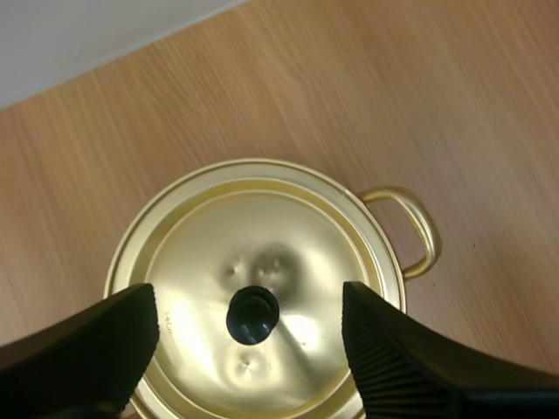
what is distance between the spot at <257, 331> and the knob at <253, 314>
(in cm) about 0.8 cm
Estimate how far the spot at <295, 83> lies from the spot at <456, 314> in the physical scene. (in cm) about 21.9 cm
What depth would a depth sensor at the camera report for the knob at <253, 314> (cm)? about 16.3 cm
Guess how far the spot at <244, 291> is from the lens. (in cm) about 17.1 cm
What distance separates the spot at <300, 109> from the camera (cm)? about 27.1 cm
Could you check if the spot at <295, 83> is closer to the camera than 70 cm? yes
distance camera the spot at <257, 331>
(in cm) about 16.1 cm
